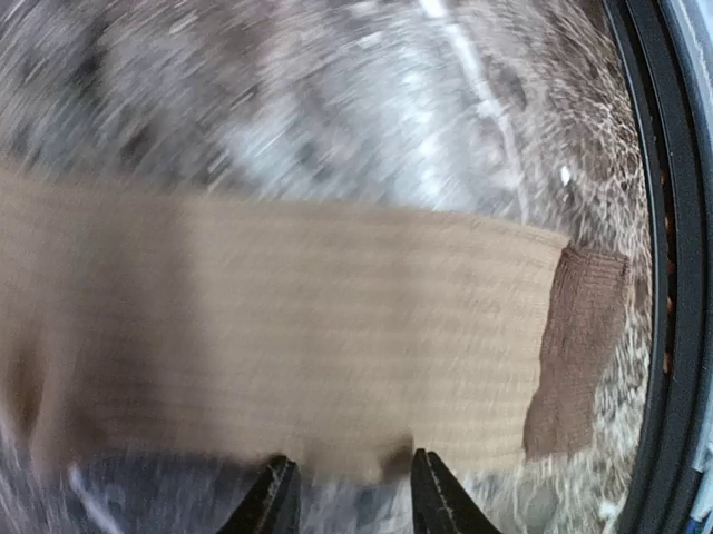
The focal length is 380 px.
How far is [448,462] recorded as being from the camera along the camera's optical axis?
0.343 ft

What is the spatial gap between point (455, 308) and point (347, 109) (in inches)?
2.37

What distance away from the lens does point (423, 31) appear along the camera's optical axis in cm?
9.4

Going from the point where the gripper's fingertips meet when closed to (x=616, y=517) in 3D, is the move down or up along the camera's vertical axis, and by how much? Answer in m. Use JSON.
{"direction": "down", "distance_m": 0.062}

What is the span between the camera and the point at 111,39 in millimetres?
83

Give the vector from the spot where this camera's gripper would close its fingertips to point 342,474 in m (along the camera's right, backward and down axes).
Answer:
(-0.004, -0.008, 0.006)

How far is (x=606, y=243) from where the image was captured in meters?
0.107

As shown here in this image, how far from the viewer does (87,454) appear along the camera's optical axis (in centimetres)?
9.0

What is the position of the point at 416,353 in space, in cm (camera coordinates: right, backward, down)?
(1.9, -10.0, 2.3)

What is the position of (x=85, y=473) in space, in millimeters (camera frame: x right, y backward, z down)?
(-84, -90, 66)

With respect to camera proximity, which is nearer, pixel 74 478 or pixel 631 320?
pixel 74 478

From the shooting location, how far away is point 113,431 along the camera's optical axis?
9.1 cm

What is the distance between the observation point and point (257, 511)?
0.066m

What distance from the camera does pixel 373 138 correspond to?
9.5 centimetres

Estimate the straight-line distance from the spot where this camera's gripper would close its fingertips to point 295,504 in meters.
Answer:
0.023

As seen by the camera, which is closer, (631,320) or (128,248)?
(128,248)

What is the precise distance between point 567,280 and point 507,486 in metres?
0.072

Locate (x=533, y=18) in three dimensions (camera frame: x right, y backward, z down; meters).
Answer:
(0.062, -0.098, -0.084)

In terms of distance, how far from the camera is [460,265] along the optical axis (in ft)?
0.329

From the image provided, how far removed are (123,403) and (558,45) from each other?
176 millimetres

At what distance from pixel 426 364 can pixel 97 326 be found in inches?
3.59

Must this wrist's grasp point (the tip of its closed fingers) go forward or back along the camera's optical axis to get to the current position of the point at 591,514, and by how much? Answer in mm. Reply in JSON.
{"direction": "forward", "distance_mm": 25}

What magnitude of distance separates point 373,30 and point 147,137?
0.223 ft

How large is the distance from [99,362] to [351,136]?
9.2 cm
